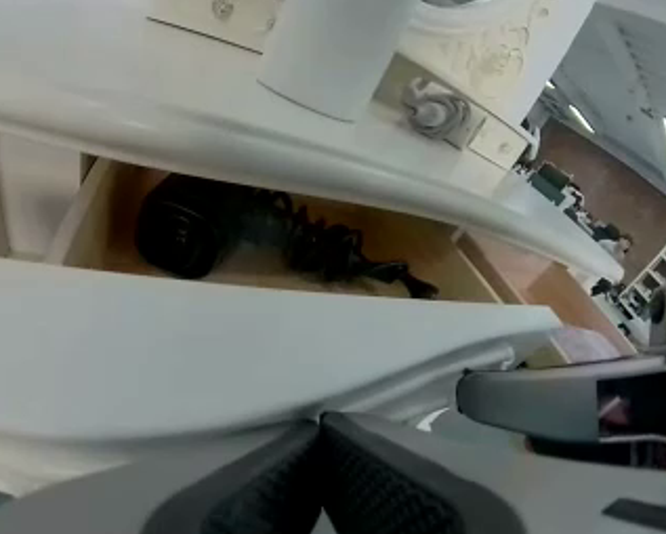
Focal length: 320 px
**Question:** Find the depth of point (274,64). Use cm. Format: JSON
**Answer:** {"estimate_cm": 19.0}

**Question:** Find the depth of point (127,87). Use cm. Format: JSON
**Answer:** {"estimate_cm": 11.3}

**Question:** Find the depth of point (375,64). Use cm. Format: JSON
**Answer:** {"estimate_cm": 19.4}

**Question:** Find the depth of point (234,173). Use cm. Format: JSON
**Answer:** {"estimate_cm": 14.2}

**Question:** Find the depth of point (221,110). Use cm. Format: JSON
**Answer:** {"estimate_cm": 13.3}

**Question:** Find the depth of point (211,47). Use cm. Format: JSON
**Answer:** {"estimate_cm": 26.5}

